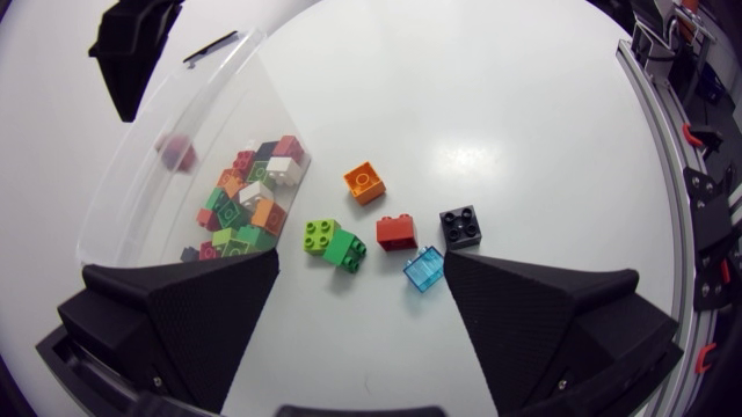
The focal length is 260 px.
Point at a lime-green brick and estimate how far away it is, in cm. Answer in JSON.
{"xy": [253, 235], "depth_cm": 24.6}
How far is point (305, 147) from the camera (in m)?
0.324
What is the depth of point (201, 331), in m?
0.051
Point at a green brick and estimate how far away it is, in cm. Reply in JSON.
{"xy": [320, 229], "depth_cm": 25.5}
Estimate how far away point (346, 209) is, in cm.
28.1
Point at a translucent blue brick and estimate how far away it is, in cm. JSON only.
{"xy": [423, 270], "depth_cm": 19.4}
